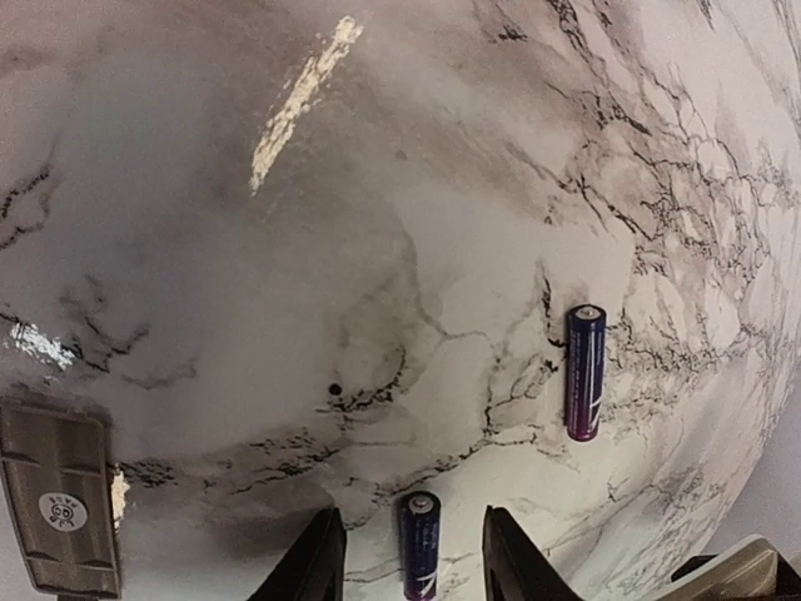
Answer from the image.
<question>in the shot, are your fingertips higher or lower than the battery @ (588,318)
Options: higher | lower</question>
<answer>lower</answer>
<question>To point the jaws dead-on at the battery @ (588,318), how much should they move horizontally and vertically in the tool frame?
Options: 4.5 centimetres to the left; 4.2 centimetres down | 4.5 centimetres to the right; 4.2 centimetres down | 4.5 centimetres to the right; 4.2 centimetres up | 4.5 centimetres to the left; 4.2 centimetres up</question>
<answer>4.5 centimetres to the right; 4.2 centimetres up</answer>
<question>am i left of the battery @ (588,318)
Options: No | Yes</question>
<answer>Yes</answer>
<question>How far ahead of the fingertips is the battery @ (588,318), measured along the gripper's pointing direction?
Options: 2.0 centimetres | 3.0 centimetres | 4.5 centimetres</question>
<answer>3.0 centimetres</answer>
